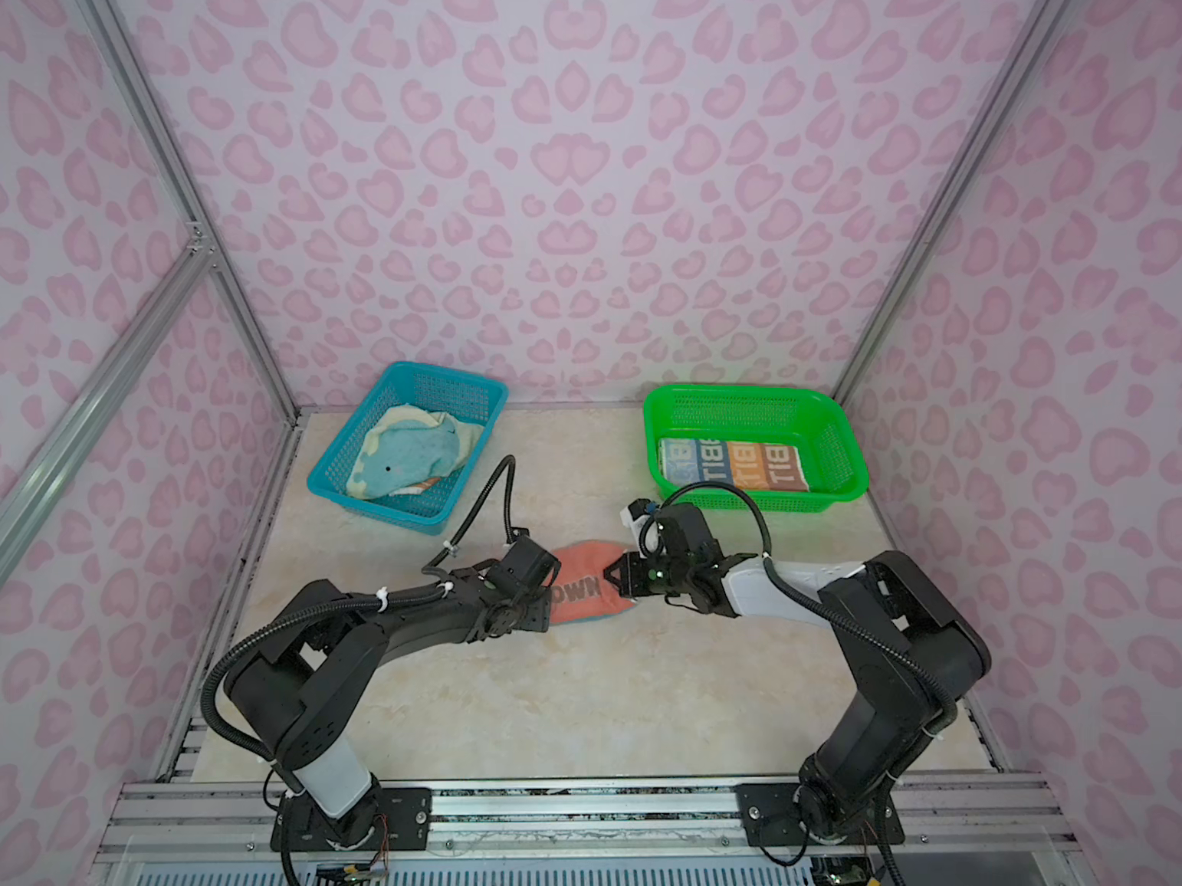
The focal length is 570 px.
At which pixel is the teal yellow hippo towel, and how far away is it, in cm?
(412, 447), 109.4 cm
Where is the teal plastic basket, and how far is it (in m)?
(479, 401), 1.156 m
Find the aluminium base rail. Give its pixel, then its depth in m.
(557, 835), 0.738 m
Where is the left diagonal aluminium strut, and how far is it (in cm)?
(16, 520), 58.3 cm
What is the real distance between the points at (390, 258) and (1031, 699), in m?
1.19
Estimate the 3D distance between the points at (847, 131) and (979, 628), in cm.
78.3
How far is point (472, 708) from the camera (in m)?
0.84
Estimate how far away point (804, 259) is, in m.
1.01
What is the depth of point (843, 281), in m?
1.05
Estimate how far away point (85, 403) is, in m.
0.69
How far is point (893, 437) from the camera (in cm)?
109.9
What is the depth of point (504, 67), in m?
0.80
